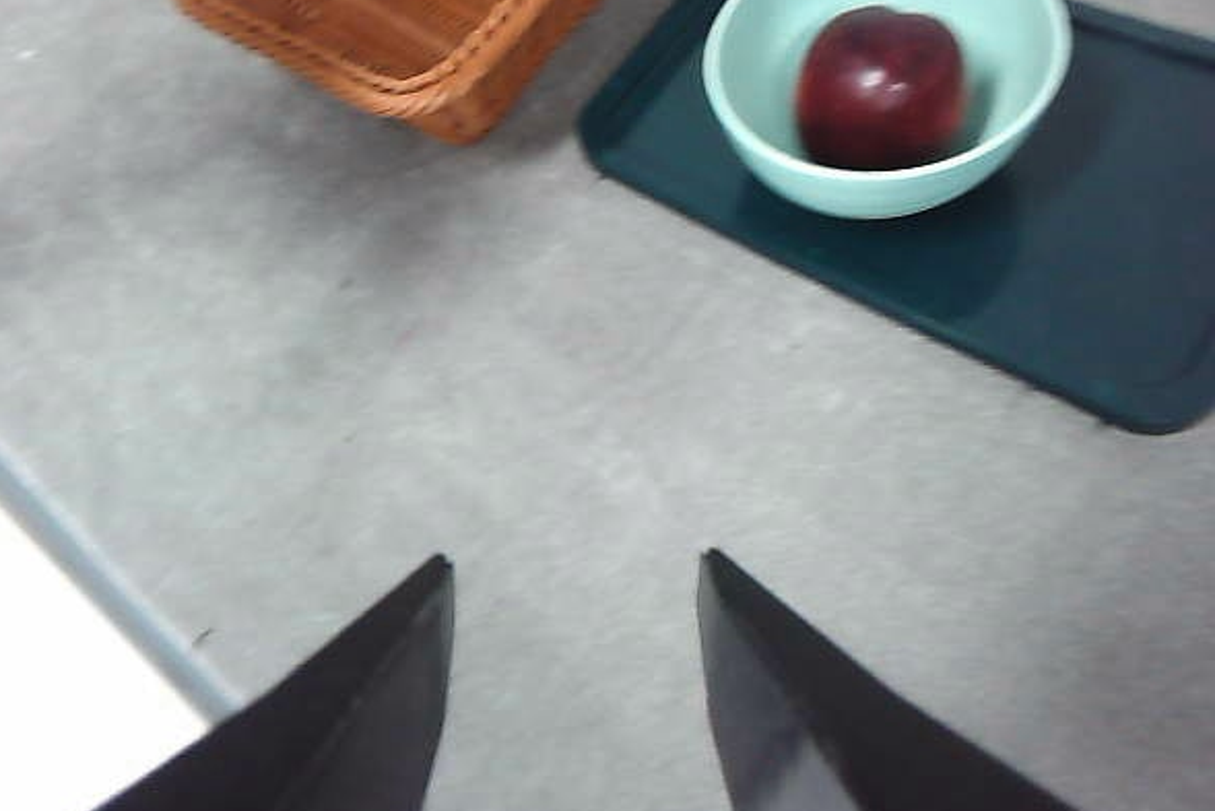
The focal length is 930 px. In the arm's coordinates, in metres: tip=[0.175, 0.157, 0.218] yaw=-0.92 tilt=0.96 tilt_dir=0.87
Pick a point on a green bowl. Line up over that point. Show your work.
Green bowl: at (766, 58)
Spot straight below the gripper: (752, 786)
Error right in the image ≈ 0.035 m
Error up in the image ≈ 0.257 m
Image right, in the arm's axes = (cos(yaw), sin(yaw)) = (cos(-0.92), sin(-0.92)) = (0.606, -0.796)
Image up, in the arm's axes = (-sin(yaw), cos(yaw)) = (0.796, 0.606)
Move = error right · image right + error up · image up = 0.035 · (0.606, -0.796) + 0.257 · (0.796, 0.606) = (0.226, 0.128) m
Goal = tip + move = (0.175, 0.157) + (0.226, 0.128) = (0.401, 0.285) m
Distance to move = √(0.226² + 0.128²) = 0.260 m
Already lined up (within 0.02 m)? 0.260 ≥ 0.02, so no
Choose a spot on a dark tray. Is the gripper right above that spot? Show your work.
Dark tray: at (1051, 302)
Spot straight below the gripper: (752, 786)
Error right in the image ≈ 0.119 m
Error up in the image ≈ 0.153 m
Image right, in the arm's axes = (cos(yaw), sin(yaw)) = (cos(-0.92), sin(-0.92)) = (0.606, -0.796)
Image up, in the arm's axes = (-sin(yaw), cos(yaw)) = (0.796, 0.606)
Move = error right · image right + error up · image up = 0.119 · (0.606, -0.796) + 0.153 · (0.796, 0.606) = (0.194, -0.002) m
Goal = tip + move = (0.175, 0.157) + (0.194, -0.002) = (0.369, 0.155) m
Distance to move = √(0.194² + (-0.002)²) = 0.194 m
Lined up (within 0.02 m)? 0.194 ≥ 0.02, so no
